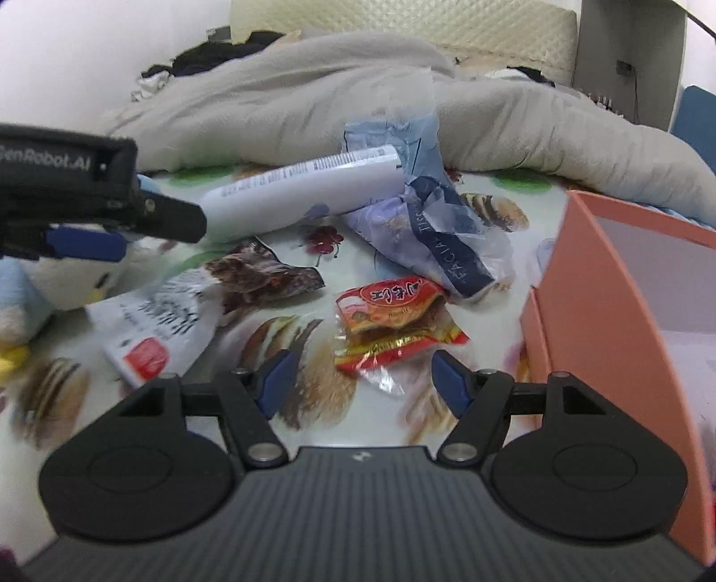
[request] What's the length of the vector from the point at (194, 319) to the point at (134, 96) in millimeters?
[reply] 1799 millimetres.
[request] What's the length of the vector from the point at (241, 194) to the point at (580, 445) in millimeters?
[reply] 320 millimetres.
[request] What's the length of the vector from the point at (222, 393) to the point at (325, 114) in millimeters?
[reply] 443 millimetres.
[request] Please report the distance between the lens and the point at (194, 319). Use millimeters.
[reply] 195 millimetres.
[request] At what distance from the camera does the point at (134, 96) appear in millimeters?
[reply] 1242 millimetres.
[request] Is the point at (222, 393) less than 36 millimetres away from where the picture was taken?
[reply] No.
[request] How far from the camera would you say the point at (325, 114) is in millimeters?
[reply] 434 millimetres.
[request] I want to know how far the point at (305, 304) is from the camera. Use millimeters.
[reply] 268 millimetres.
